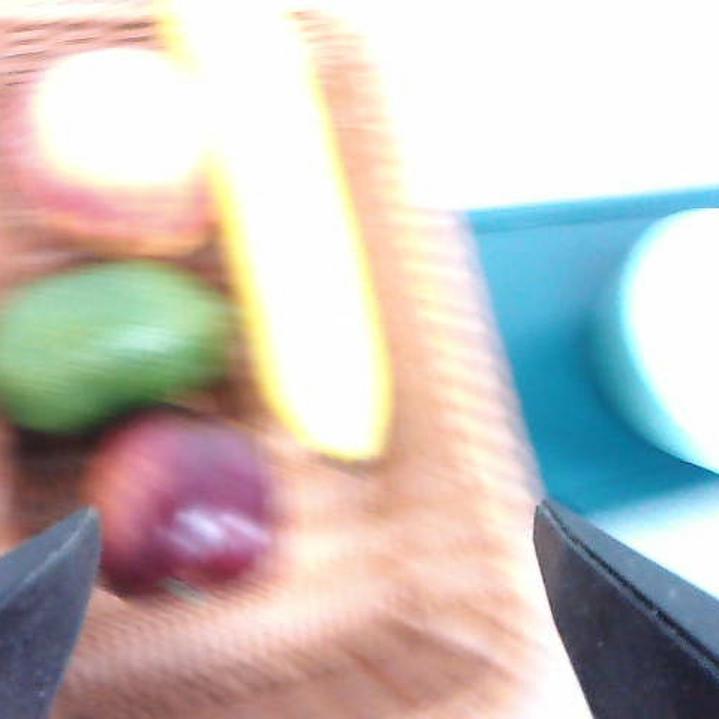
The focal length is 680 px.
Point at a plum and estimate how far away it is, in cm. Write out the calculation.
Location: (186, 502)
Edge pixels: (169, 413), (193, 585)
Apparent span = √((193 − 169)² + (585 − 413)²) = 174 px
Actual span ≈ 5.5 cm
Depth = focal length × actual span / apparent span = 680 × 5.5 / 174 = 21.5 cm
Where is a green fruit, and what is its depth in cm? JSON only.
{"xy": [101, 345], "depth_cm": 21.8}
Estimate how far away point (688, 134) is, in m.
0.383
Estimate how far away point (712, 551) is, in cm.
30.6
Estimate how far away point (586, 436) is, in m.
0.309
